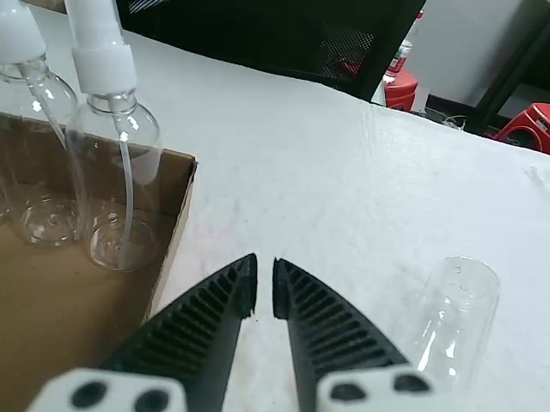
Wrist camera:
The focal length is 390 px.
The surface at (x=137, y=367) appears at a camera distance of 8.5 centimetres.
The estimated depth of the surface at (x=381, y=129) from the camera is 41.0 centimetres.
As the crow flies, the surface at (x=137, y=367) to the surface at (x=54, y=273) is 15.6 centimetres.
Along the optical axis, the surface at (x=54, y=273) is offset behind the surface at (x=326, y=381) by 13.4 centimetres.
The estimated depth of the surface at (x=341, y=110) from the camera is 41.8 centimetres.
Between the surface at (x=326, y=381) and the surface at (x=381, y=129), the distance is 36.5 centimetres.
Comparing the surface at (x=437, y=320) and the surface at (x=172, y=61), the smaller distance from the camera belongs to the surface at (x=437, y=320).
The straight-line distance between the surface at (x=341, y=110) and the surface at (x=172, y=61) is 18.4 centimetres.
